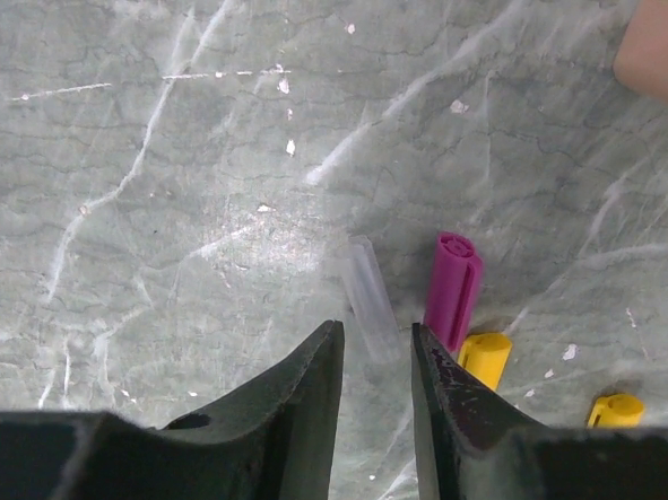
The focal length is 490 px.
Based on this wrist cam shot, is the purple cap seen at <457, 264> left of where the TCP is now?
no
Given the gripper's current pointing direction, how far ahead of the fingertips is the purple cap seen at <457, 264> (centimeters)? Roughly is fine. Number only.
1
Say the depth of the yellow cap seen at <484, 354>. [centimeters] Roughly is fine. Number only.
15
